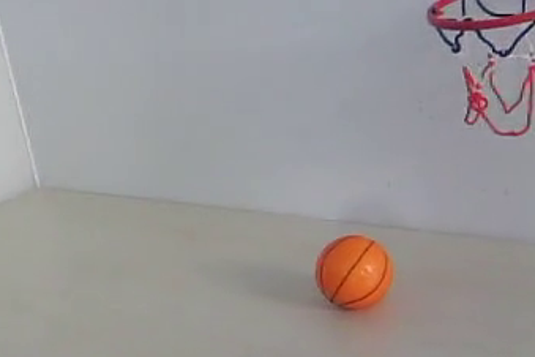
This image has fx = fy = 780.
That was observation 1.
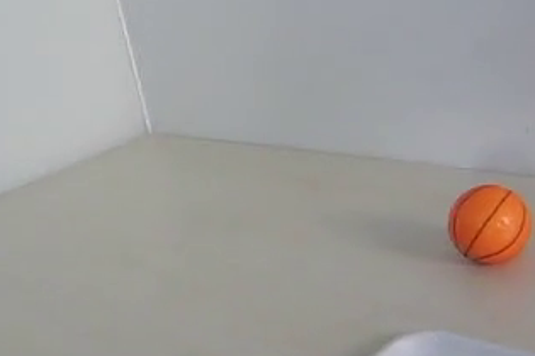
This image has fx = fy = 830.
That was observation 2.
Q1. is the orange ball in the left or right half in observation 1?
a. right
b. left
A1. a.

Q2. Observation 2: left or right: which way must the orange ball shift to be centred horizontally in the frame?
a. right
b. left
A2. b.

